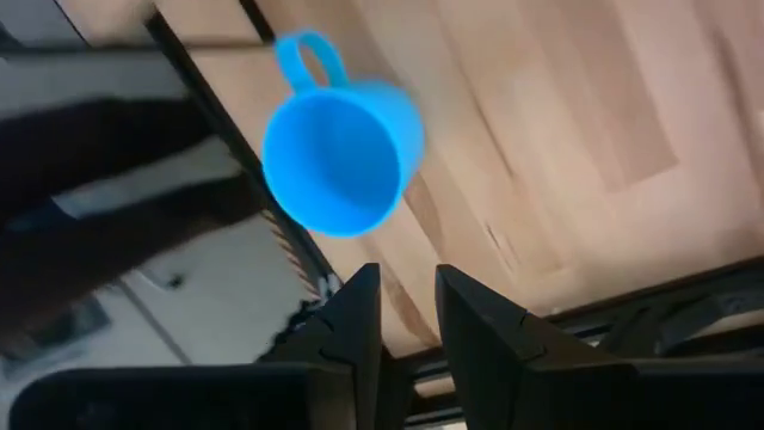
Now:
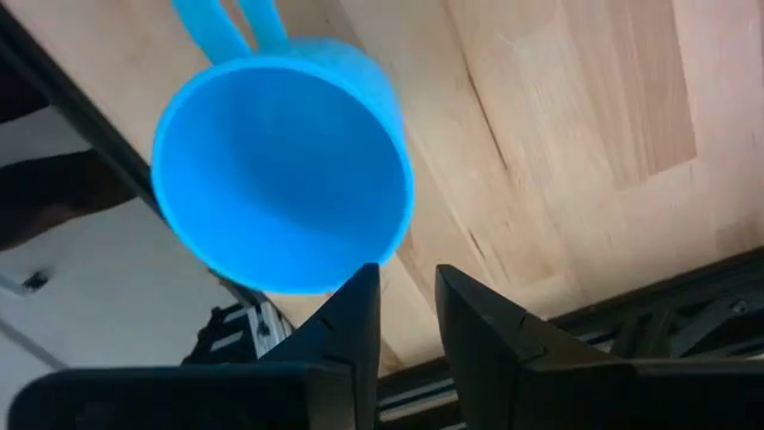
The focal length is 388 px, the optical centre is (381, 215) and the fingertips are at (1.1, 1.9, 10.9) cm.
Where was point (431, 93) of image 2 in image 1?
[450, 117]
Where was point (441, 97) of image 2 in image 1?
[457, 120]
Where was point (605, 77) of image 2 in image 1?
[583, 101]
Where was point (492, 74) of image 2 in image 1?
[494, 103]
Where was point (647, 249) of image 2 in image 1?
[647, 248]
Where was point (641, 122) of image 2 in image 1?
[619, 136]
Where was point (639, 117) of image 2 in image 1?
[617, 132]
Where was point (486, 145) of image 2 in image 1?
[494, 157]
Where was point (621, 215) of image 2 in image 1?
[615, 216]
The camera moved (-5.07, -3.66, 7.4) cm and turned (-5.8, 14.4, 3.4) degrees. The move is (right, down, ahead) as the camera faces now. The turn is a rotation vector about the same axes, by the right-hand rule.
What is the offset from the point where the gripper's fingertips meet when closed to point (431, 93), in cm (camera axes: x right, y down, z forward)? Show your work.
Match in image 1: (450, 117)
Lens distortion: small
Without the rotation = (450, 117) rotated by (5.8, -14.4, -3.4) degrees = (345, 74)
Disparity in x = 345 - 431 = -86 px
Pixels from centre = 345 - 381 = -36 px
Depth = (focal length × move right - pixels from centre × move ahead) / disparity = (388 × (-5.07) - (-36) × 7.4) / (-86) = (-1967.16 - (-266.4)) / (-86) = -1700.76 / (-86) = 19.8 cm
Right of the camera = (x - centre x) × depth / focal length = (431 - 381) × 19.8 / 388 = 2.6 cm
Down from the camera = (y - centre y) × depth / focal length = (93 - 215) × 19.8 / 388 = -6.2 cm
From the fingertips = (right, down, depth) - fingertips = (2.6, -6.2, 19.8) - (1.1, 1.9, 10.9) = (1.5, -8.1, 8.9) cm
Between the fingers? no
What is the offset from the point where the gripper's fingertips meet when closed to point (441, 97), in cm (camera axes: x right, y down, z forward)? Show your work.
Match in image 1: (457, 120)
Lens distortion: small
Without the rotation = (457, 120) rotated by (5.8, -14.4, -3.4) degrees = (352, 77)
Disparity in x = 352 - 441 = -89 px
Pixels from centre = 352 - 381 = -29 px
Depth = (focal length × move right - pixels from centre × move ahead) / disparity = (388 × (-5.07) - (-29) × 7.4) / (-89) = (-1967.16 - (-214.6)) / (-89) = -1752.56 / (-89) = 19.7 cm
Right of the camera = (x - centre x) × depth / focal length = (441 - 381) × 19.7 / 388 = 3.0 cm
Down from the camera = (y - centre y) × depth / focal length = (97 - 215) × 19.7 / 388 = -6.0 cm
From the fingertips = (right, down, depth) - fingertips = (3.0, -6.0, 19.7) - (1.1, 1.9, 10.9) = (1.9, -7.9, 8.8) cm
Between the fingers? no
